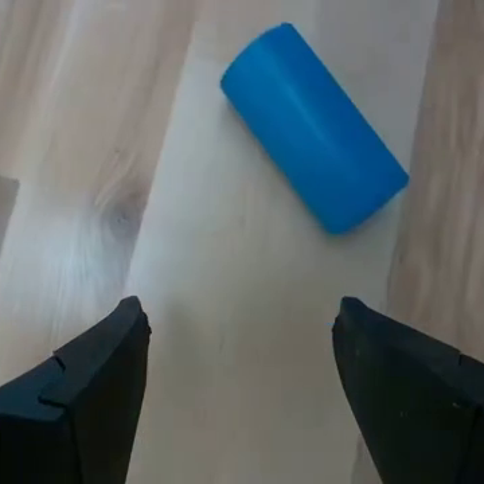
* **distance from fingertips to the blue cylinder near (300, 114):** 6 cm
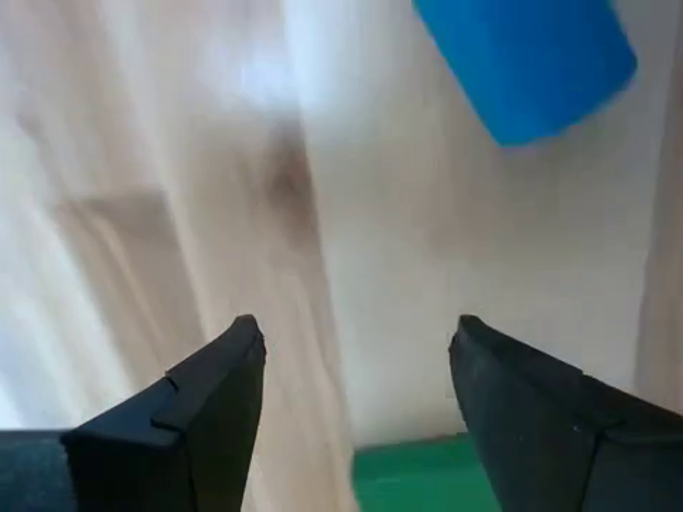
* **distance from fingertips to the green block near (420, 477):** 7 cm
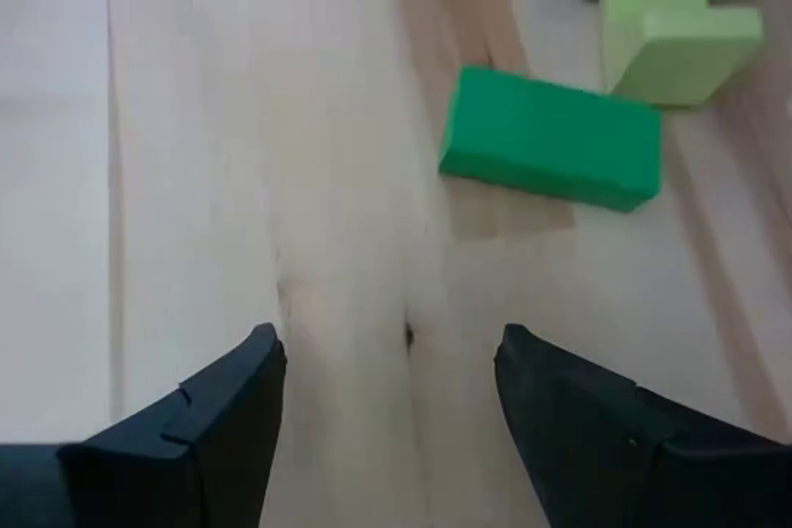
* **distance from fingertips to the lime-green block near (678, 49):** 12 cm
